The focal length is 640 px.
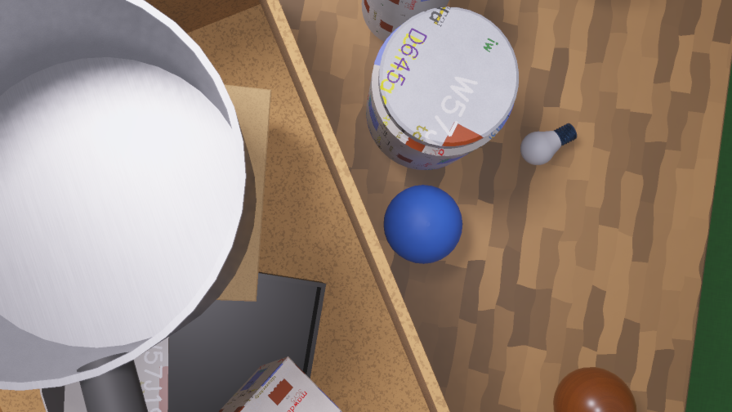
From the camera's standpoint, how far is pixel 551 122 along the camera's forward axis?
494mm

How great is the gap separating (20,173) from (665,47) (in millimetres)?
461

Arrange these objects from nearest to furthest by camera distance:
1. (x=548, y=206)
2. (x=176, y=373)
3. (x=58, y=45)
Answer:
(x=58, y=45) < (x=176, y=373) < (x=548, y=206)

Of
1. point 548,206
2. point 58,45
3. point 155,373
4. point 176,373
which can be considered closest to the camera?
point 58,45

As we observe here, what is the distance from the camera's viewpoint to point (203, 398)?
0.46 meters

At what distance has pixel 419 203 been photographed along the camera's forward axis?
0.44m

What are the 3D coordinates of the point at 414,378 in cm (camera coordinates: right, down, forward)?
(3.7, 13.0, 48.1)

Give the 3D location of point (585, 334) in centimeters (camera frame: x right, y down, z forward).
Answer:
(16.9, 9.9, 49.0)

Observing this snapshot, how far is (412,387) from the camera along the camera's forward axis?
48.1 cm

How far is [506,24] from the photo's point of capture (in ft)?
1.63

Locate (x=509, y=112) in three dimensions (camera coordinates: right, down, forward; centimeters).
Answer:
(8.7, -5.7, 38.8)

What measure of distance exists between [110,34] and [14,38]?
4.4cm

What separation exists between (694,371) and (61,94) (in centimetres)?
119.8

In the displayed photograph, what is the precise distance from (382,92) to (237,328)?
20.8 cm

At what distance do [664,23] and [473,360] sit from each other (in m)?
0.30

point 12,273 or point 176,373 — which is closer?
point 12,273

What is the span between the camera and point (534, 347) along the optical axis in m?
0.49

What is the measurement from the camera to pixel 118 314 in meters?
0.34

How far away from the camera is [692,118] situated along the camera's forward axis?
1.635ft

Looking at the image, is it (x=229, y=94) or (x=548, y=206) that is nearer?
(x=229, y=94)

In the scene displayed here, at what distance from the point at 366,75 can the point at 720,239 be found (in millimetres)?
981

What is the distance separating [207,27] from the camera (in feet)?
1.59

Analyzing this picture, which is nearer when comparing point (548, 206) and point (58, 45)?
point (58, 45)
